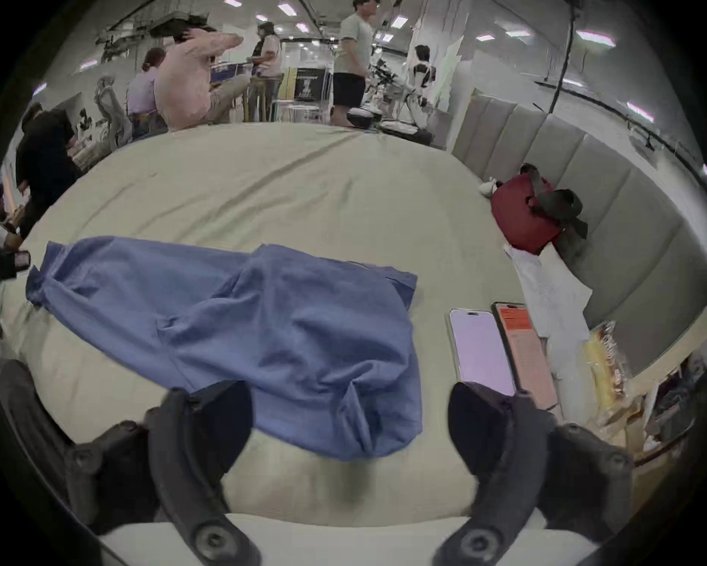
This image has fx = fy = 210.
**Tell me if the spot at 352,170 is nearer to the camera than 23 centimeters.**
no

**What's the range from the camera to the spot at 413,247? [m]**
0.297 meters

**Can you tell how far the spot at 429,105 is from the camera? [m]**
2.165 meters

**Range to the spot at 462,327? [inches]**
8.6 inches

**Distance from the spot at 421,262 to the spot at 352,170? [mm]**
290 millimeters

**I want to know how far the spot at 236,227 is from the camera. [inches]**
10.1 inches

